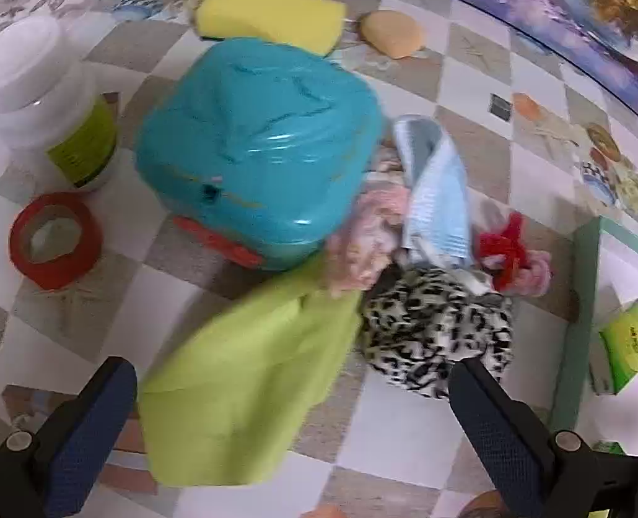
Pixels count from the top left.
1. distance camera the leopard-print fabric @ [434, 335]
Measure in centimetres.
Depth: 16.3 cm.
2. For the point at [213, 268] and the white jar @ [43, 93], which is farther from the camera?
Farther: the point at [213, 268]
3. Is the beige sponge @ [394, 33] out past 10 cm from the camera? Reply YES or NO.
YES
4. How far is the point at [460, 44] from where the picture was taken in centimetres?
Estimated at 28.4 cm.
